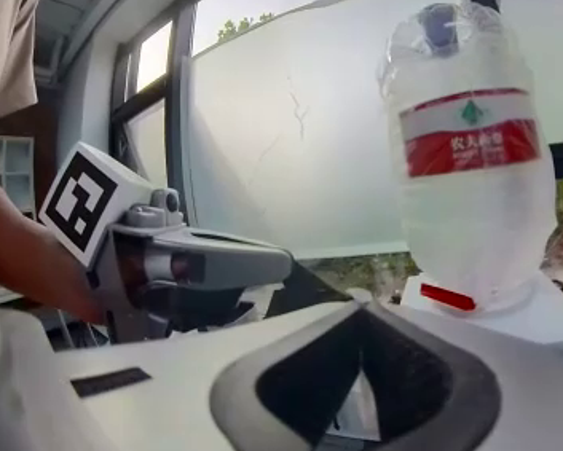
Q: Give me the range from the camera to the surface at [520, 121]. Reply in plain English.
A: About 6.8 inches.
Q: From the camera, how far is the bottle at [468, 164]? Reply in plain English.
A: Approximately 8.4 inches.
Q: Say the depth of the surface at [195, 91]. Reply in plain English.
A: It's roughly 55.0 inches from the lens.
Q: Tell me the distance from the viewpoint to the surface at [182, 322]. Reply in plain English.
A: Somewhere near 8.6 inches.
Q: I'm wondering how far the bottle at [468, 164] is from the surface at [195, 91]. Reply in plain English.
A: ~62.8 inches
Q: How far do you reckon the surface at [404, 164] is from the surface at [182, 322]? Reply in plain English.
A: About 12.7 inches apart.
Q: Quick one: depth of the surface at [474, 309]? Reply in plain English.
A: The camera is 10.4 inches from the surface at [474, 309].
Q: Tell me the distance from the camera to the surface at [404, 164]. Reply in plain English.
A: It's roughly 12.0 inches from the lens.
